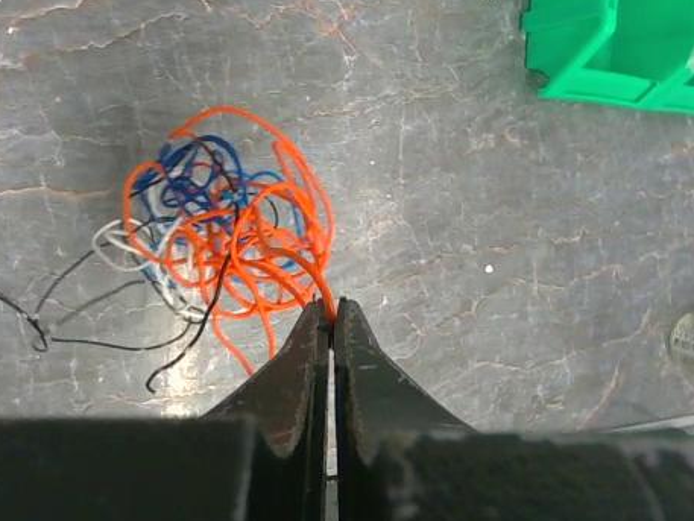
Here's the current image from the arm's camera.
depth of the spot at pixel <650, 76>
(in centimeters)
The camera is 46.9 centimeters from the spot at pixel <650, 76>.
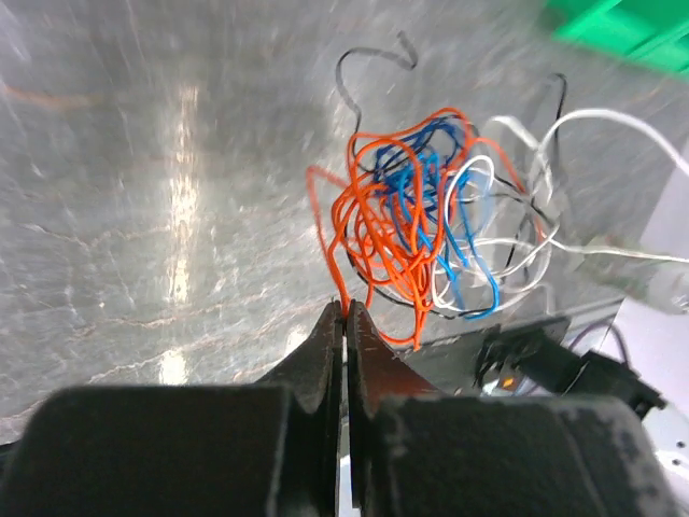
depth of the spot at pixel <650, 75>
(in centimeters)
The camera is 46.9 centimeters from the spot at pixel <650, 75>.
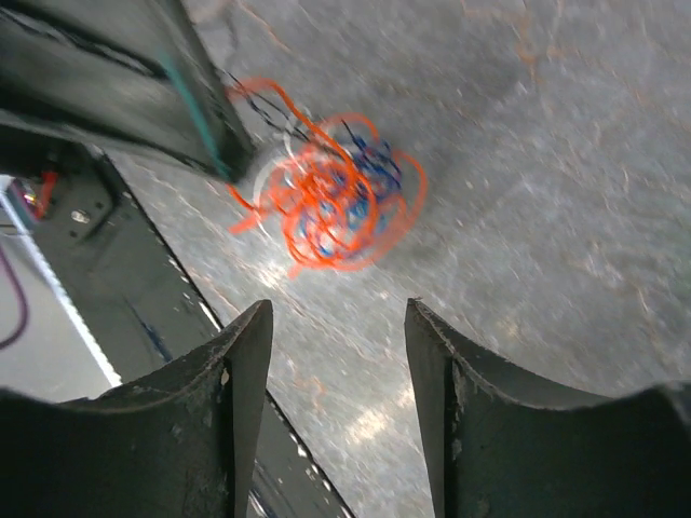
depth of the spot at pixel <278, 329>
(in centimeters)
The camera is 33.3 centimeters from the spot at pixel <278, 329>.
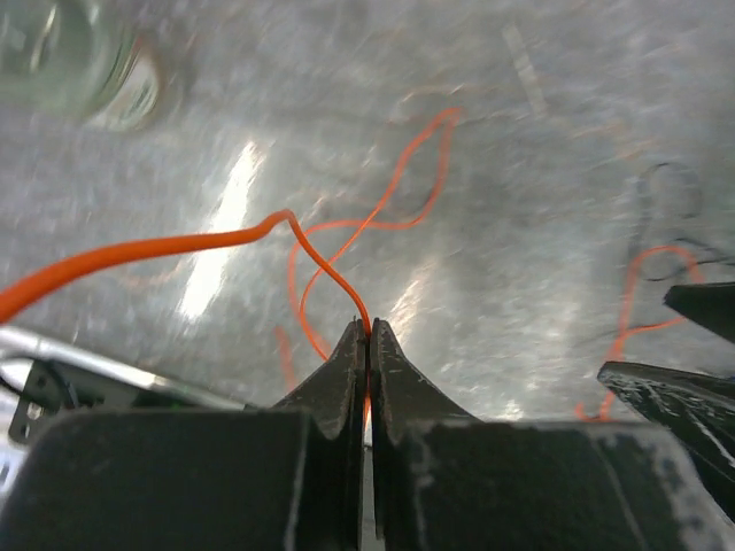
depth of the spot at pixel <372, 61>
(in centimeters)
The camera is 31.0 centimeters from the spot at pixel <372, 61>.
